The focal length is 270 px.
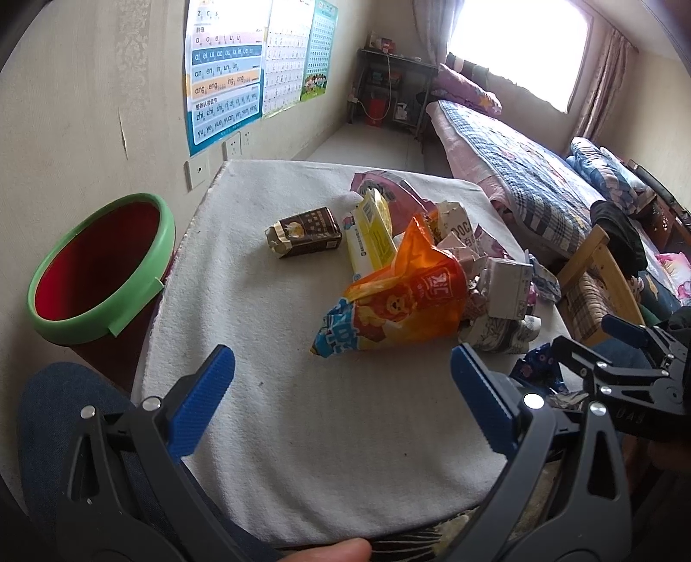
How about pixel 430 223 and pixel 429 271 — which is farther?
pixel 430 223

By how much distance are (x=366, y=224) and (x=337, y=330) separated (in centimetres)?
14.2

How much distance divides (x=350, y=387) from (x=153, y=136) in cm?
61.0

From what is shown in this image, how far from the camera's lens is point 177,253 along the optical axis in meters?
0.271

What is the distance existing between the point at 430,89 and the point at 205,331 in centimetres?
248.1

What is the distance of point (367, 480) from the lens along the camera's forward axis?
15.6 centimetres

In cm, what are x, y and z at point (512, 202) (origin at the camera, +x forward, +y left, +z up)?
(46.3, -35.4, 14.6)

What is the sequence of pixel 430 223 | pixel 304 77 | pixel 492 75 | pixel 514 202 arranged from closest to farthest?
pixel 430 223 < pixel 514 202 < pixel 304 77 < pixel 492 75

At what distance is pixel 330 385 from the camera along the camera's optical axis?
209 mm

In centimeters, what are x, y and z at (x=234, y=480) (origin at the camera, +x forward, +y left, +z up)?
(13.8, 8.0, -15.3)

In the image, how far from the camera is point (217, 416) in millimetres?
169

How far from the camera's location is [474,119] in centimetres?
115.8

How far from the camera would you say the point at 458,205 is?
0.925ft

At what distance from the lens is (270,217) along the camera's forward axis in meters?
0.344

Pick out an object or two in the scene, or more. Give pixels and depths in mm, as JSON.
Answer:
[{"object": "plaid quilt", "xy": [518, 172], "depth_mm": 579}, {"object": "white-cloth table", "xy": [302, 432], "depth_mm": 177}, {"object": "brown carton", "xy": [306, 233], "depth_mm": 302}, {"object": "yellow wrapper", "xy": [373, 233], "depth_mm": 285}, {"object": "orange snack bag", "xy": [401, 298], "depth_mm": 204}]

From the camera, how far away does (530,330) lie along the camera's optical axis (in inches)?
8.64

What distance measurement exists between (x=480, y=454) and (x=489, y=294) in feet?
0.493

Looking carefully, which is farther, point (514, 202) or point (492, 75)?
point (492, 75)
